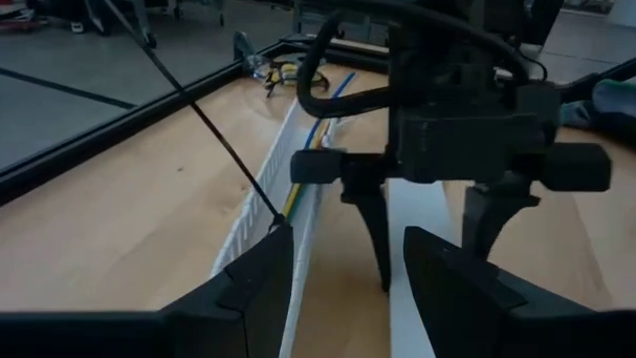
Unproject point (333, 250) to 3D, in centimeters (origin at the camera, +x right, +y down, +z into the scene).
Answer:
(1.2, 5.6, 26.5)

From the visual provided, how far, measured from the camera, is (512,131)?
142 mm

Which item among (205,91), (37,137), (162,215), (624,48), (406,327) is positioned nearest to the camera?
(406,327)

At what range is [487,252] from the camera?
0.219 metres

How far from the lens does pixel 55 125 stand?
5.900 ft

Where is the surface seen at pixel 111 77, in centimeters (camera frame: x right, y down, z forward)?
(-144.8, -71.2, 238.5)

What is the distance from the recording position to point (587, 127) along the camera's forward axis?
486 mm

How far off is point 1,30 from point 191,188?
3.918 meters

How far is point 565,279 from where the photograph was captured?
25.8 cm

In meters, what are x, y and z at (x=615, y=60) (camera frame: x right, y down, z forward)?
(2.936, -1.168, 3.301)

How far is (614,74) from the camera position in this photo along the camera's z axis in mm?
488

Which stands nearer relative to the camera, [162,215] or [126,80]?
[162,215]

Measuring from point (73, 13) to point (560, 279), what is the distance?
4058mm

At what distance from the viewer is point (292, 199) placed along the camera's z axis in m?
0.298

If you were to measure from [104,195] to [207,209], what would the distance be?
9.4cm

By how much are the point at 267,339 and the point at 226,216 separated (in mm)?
222

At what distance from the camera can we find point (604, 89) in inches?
18.84

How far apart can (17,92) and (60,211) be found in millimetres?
2470

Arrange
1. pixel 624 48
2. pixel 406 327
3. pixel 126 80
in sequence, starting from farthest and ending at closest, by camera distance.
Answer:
pixel 624 48
pixel 126 80
pixel 406 327

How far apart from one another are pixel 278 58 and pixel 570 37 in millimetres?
4739

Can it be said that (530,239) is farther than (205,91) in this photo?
No

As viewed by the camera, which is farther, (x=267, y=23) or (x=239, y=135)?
(x=267, y=23)

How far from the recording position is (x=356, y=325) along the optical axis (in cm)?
21.5
